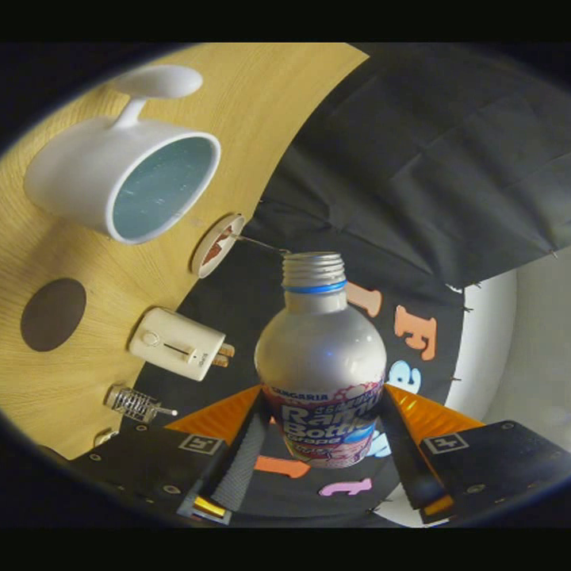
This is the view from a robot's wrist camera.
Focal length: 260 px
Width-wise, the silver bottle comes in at 6.0 cm.
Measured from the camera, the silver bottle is 10.2 cm away.
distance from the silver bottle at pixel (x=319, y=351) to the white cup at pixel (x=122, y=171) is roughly 10.8 cm
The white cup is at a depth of 5.8 cm.
